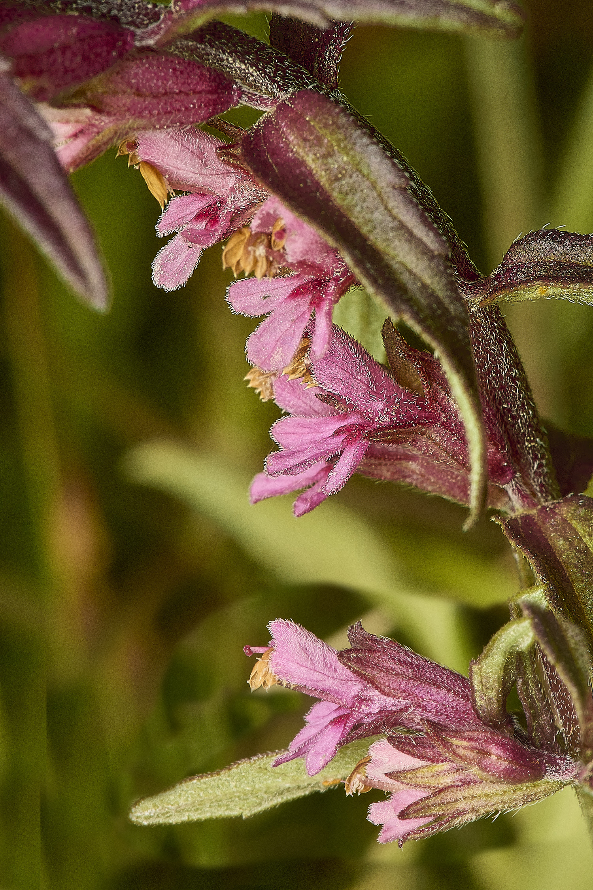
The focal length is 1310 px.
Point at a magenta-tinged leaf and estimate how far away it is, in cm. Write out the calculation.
Location: (371, 230)
Opposite edges: (286, 101), (481, 500)
Apparent size = sqrt((481 - 286)^2 + (500 - 101)^2) = 444 px
Actual size ≈ 1.2 cm
Distance from the camera = focal length * actual size / apparent size = 1310 * 1.2 / 444 = 3.5 cm
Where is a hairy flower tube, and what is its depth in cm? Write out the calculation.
Location: (413, 729)
Opposite edges: (248, 646), (539, 798)
Apparent size = sqrt((539 - 248)^2 + (798 - 646)^2) = 328 px
Actual size ≈ 1.1 cm
Distance from the camera = focal length * actual size / apparent size = 1310 * 1.1 / 328 = 4.4 cm
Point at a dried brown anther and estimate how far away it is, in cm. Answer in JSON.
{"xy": [147, 172], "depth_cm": 4.2}
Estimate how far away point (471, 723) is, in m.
0.045
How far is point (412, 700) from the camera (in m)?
0.045
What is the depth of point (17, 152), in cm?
3.4
